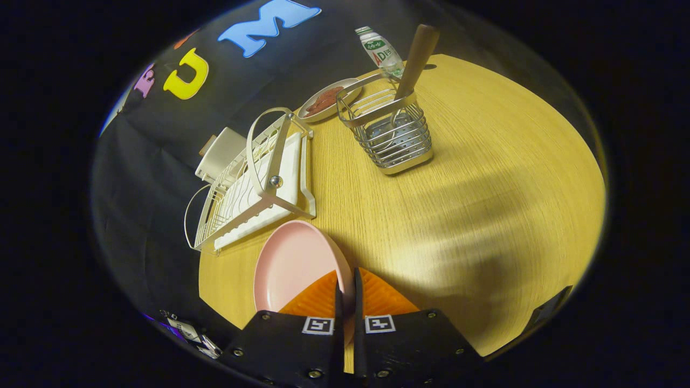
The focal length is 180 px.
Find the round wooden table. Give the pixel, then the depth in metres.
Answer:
(485, 188), 0.128 metres

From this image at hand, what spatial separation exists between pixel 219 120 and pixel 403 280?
0.90 metres

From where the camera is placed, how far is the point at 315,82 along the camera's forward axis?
19.19 inches

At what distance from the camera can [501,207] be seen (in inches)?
4.39

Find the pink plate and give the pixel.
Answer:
[290,264]

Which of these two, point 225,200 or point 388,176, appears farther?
point 225,200

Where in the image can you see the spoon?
(415, 59)

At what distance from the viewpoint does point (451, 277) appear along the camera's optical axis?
110 mm

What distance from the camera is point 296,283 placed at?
0.605ft

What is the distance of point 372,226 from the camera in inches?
6.98

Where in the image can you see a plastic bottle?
(380, 51)

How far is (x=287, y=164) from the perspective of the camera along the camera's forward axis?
339 mm

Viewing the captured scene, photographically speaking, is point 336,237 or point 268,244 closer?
point 336,237

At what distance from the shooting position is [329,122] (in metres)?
0.37

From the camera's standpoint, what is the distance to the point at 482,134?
15.3 cm

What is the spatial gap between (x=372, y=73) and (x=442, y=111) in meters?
0.41

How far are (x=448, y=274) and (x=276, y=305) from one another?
0.21m

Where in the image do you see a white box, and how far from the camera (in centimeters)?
[221,153], 45.2 centimeters

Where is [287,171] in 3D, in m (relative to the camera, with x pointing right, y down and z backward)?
(-0.121, -0.065, -0.323)

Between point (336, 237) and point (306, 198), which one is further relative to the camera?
point (306, 198)

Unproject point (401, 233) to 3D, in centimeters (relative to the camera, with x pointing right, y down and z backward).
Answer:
(4.8, 3.4, -15.6)

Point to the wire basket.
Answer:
[391,134]

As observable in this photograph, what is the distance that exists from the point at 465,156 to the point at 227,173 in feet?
1.91
